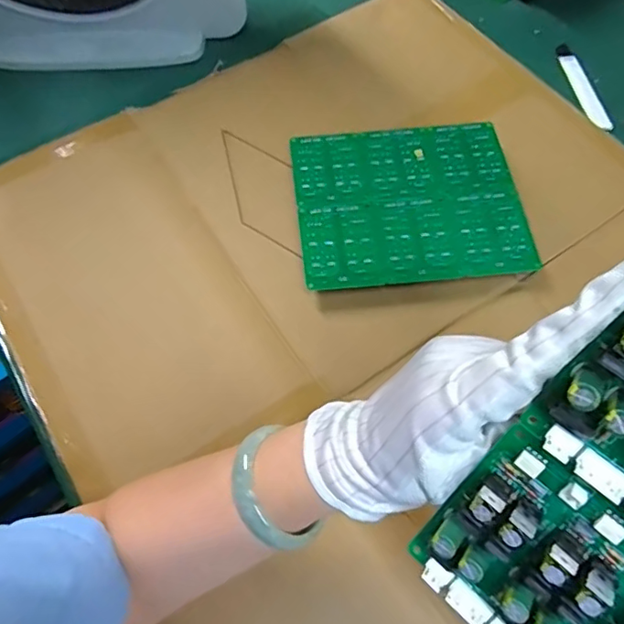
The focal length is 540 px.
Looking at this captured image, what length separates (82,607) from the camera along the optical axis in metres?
0.281

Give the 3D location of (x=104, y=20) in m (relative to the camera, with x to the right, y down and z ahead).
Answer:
(-0.239, -0.336, 0.610)

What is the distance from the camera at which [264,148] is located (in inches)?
22.25

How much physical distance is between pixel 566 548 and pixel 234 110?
0.515 metres

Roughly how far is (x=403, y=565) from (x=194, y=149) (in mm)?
430

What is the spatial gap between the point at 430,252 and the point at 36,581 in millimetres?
372

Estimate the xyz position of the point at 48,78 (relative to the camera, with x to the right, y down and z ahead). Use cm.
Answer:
(-30.9, -27.5, 62.4)

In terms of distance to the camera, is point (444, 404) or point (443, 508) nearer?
point (444, 404)

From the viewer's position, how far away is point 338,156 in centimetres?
52.7

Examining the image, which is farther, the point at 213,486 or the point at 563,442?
the point at 213,486

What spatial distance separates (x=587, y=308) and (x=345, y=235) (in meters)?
0.310

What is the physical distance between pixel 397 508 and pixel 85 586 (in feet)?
0.555

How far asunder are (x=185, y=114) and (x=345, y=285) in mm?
275

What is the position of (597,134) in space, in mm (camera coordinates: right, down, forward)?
(305, -191, 575)

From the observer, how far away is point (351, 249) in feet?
1.586

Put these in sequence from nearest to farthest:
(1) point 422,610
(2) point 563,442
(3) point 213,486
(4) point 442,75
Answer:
(2) point 563,442 → (3) point 213,486 → (1) point 422,610 → (4) point 442,75

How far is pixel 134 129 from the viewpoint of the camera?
56.2cm

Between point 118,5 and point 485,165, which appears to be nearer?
point 485,165

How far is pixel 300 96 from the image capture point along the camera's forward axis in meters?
0.593

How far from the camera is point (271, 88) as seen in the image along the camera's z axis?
593 mm

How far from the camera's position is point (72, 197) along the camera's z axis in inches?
20.69

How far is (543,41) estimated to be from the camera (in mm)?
646

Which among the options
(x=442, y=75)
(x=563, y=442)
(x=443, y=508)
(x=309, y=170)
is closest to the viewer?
(x=563, y=442)
